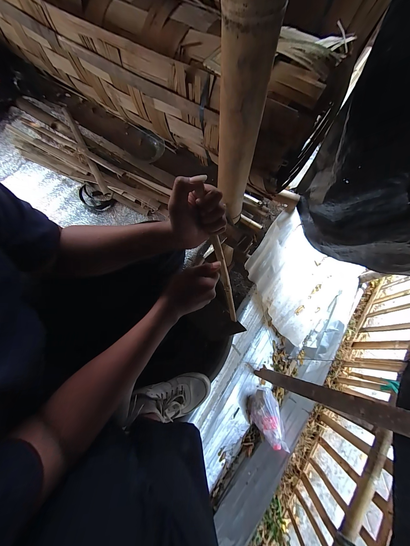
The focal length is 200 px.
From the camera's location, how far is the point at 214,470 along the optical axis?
2.975 feet

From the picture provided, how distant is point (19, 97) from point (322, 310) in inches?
65.51

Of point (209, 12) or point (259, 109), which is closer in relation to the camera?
point (259, 109)

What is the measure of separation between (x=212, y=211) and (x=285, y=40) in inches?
17.37

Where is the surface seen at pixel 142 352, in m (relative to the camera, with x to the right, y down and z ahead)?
(-0.106, 0.133, 0.341)

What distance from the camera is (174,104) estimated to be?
499mm

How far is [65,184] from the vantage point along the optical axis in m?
0.668

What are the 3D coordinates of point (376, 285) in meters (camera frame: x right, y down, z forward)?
(1.066, 0.075, 1.261)

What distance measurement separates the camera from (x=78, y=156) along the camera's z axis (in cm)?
65.6

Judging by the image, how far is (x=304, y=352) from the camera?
106.8cm

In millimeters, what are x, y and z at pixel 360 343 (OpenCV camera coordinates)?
(821, 371, 1070)

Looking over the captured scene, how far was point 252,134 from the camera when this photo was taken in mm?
386

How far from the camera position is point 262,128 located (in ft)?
1.473

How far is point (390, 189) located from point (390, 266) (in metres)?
0.373

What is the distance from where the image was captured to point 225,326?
0.676m

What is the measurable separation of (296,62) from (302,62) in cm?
1.2

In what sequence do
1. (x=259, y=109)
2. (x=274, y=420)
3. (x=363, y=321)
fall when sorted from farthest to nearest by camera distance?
(x=363, y=321) > (x=274, y=420) > (x=259, y=109)

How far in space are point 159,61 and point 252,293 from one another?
2.887ft

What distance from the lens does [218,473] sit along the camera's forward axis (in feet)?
3.004

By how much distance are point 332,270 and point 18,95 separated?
1.668 metres

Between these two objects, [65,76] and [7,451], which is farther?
[65,76]

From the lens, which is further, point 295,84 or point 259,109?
point 295,84

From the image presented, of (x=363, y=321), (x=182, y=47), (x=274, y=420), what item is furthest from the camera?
(x=363, y=321)
